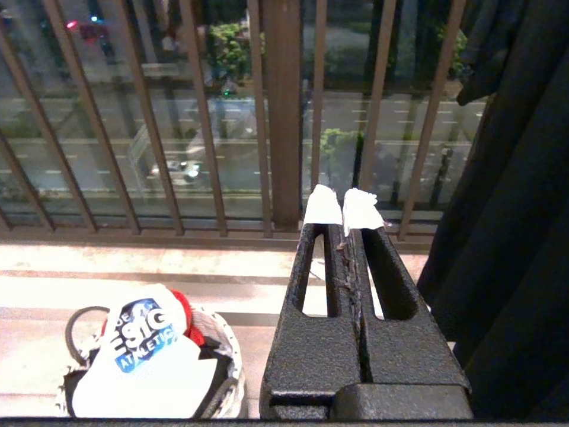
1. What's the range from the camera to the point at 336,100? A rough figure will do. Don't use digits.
eight hundred sixty-two millimetres
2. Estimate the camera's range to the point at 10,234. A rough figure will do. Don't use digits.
one thousand one hundred ninety-four millimetres
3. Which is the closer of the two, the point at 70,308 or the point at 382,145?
the point at 382,145
